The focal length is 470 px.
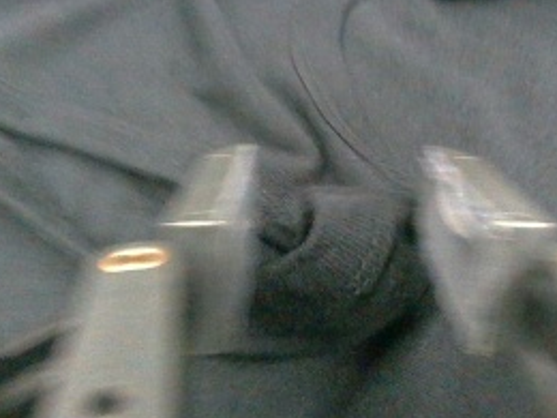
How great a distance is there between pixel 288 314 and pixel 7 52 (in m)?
0.124

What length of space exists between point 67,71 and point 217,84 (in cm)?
4.9

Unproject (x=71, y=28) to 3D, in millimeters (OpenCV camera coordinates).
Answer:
(-68, -59, 155)

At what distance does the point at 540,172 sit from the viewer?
0.117 meters

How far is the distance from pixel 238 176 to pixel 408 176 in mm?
48

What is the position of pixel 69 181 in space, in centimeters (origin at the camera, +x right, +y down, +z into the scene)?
(-5.7, -0.8, 12.9)

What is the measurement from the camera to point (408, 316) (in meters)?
0.110

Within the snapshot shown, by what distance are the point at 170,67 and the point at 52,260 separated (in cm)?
6.6

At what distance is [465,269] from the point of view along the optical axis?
79 mm

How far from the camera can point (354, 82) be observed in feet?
0.442

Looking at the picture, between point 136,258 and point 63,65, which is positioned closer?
point 136,258

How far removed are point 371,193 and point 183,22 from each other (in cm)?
9.0

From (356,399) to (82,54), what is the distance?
13.1 cm

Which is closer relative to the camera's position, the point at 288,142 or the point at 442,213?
the point at 442,213

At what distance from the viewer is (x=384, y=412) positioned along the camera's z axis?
4.04 inches

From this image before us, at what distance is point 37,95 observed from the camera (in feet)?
0.467

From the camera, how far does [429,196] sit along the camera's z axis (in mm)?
95

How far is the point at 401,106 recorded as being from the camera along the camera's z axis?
0.129 m

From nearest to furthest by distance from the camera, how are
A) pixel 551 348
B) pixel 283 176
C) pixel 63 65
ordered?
pixel 551 348 → pixel 283 176 → pixel 63 65

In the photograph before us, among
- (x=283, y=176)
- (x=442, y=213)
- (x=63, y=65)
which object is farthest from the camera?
(x=63, y=65)

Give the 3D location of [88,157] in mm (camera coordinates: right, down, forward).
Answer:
(-52, -14, 131)

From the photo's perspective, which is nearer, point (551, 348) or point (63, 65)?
point (551, 348)

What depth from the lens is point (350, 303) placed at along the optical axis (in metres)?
0.103
